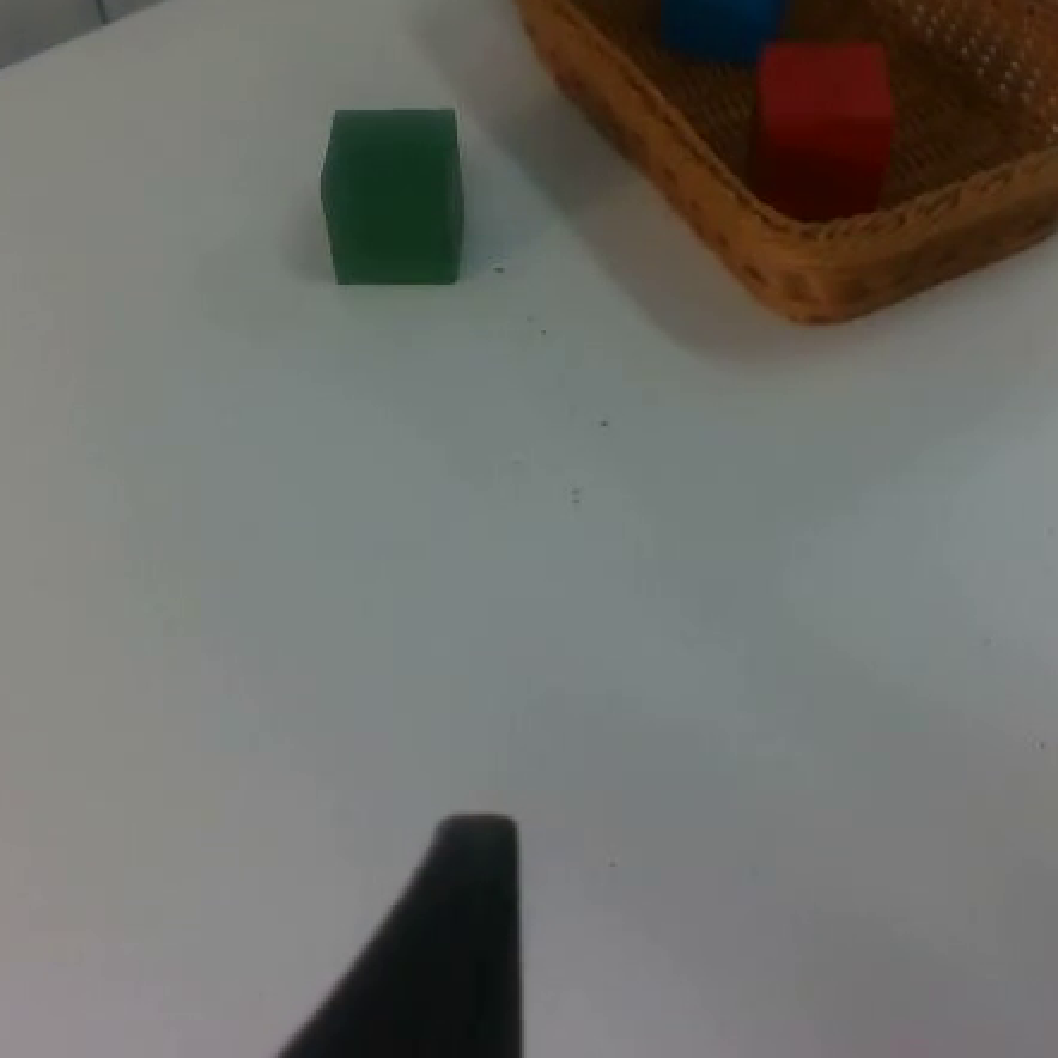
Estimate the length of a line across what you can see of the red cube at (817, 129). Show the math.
Physical size ≈ 5.1 cm
Edges: (755, 128), (891, 132)
Apparent size = √((891 − 755)² + (132 − 128)²) = 136 px
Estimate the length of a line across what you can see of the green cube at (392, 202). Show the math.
Physical size ≈ 6.7 cm
Edges: (392, 111), (392, 283)
Apparent size = 283 − 111 = 172 px
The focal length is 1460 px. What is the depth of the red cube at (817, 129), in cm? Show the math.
Distance = focal length × physical size / apparent size = 1460 × 5.1 / 136 = 54.7 cm
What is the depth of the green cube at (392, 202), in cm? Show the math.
Distance = focal length × physical size / apparent size = 1460 × 6.7 / 172 = 56.9 cm
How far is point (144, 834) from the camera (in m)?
0.439
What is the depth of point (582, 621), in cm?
48.5
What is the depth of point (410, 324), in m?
0.579
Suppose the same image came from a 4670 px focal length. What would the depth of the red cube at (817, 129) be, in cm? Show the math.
Distance = focal length × physical size / apparent size = 4670 × 5.1 / 136 = 175.1 cm
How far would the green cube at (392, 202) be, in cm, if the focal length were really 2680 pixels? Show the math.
Distance = focal length × physical size / apparent size = 2680 × 6.7 / 172 = 104.4 cm
